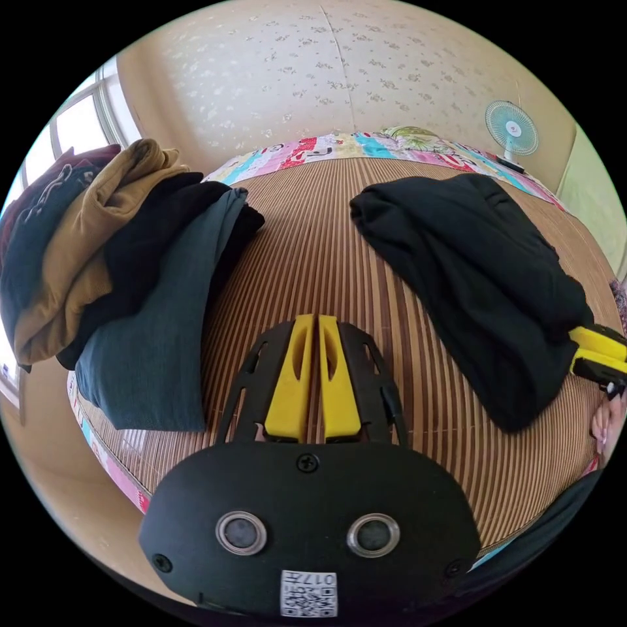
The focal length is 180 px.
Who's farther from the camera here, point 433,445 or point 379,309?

Point 379,309, I'd say.

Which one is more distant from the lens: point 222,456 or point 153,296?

Point 153,296.

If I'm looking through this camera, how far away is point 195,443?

Looks like 15.5 cm.

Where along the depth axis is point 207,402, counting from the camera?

17.8 cm.

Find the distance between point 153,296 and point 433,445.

I'd say 31.7 cm.

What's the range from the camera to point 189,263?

Around 18.7 cm.

